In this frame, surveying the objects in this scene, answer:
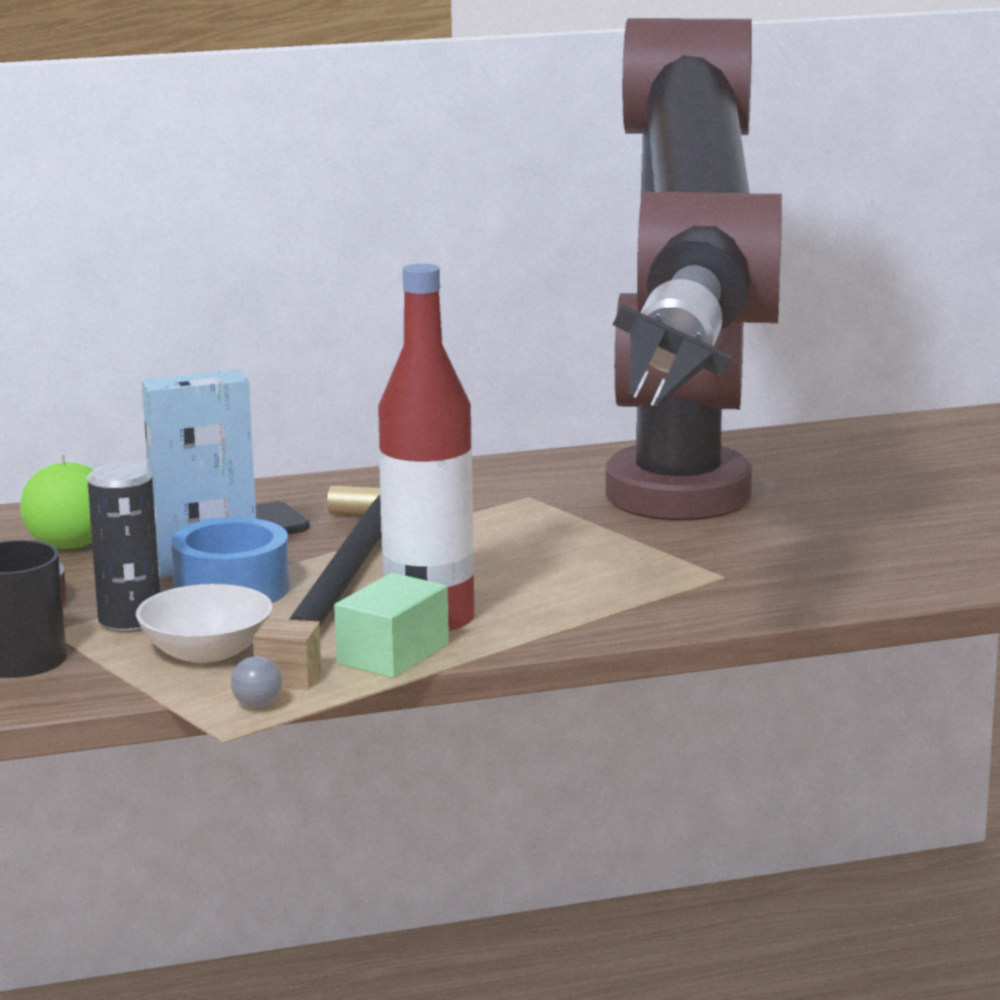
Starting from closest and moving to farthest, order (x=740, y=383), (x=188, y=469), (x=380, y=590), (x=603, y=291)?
(x=380, y=590), (x=188, y=469), (x=740, y=383), (x=603, y=291)

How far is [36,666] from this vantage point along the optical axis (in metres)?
1.881

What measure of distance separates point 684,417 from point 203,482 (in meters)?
0.454

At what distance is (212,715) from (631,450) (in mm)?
630

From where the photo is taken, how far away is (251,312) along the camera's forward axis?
2425mm

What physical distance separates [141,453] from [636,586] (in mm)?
645

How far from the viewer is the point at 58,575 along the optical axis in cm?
188.6

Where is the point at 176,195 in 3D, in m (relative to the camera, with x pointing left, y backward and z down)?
(0.325, -2.364, -0.306)

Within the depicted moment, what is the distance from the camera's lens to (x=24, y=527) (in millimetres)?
2203

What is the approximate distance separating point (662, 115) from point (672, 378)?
433mm

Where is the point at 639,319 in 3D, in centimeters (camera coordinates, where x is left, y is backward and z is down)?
(-10.7, -180.1, -13.8)

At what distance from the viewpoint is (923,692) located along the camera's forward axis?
2801mm

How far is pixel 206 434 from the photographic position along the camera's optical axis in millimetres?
2049

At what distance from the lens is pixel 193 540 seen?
6.723 feet

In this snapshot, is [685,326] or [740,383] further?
[740,383]

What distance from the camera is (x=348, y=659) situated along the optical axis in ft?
6.179
